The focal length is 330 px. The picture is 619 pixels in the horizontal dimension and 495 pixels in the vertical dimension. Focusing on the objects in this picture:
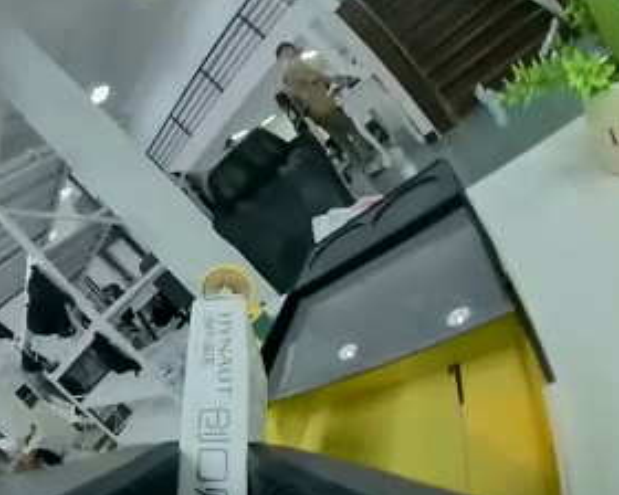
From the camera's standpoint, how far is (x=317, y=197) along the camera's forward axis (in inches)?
49.36

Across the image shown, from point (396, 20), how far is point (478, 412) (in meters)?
4.458

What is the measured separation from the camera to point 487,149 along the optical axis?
6.261 feet

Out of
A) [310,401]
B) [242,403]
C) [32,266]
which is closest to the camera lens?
[242,403]

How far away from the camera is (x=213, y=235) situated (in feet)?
5.343

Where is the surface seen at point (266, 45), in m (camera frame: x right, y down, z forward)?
(-0.689, -4.070, 6.305)

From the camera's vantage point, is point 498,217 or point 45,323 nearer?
point 498,217

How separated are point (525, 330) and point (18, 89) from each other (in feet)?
6.953

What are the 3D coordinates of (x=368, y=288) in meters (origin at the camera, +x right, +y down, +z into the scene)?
(0.051, 0.035, 0.295)

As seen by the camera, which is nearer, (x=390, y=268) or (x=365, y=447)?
(x=365, y=447)

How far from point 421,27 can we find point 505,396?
405.1 centimetres

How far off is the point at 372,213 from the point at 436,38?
11.676 feet

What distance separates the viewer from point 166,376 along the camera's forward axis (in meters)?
1.251

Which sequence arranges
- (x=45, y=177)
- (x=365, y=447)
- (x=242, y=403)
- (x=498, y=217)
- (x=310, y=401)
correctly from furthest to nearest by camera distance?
(x=45, y=177), (x=498, y=217), (x=310, y=401), (x=365, y=447), (x=242, y=403)

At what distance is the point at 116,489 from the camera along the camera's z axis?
0.191ft

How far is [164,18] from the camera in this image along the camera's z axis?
20.863 feet

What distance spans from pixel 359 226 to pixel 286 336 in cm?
15.2

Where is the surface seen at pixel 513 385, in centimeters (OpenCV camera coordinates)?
(12.2, 7.5, 18.0)

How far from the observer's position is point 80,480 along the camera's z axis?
56 mm

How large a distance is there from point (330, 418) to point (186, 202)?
153.4cm

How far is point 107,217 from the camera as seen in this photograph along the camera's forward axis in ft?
4.930

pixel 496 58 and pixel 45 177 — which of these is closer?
pixel 45 177

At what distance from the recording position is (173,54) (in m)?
6.744
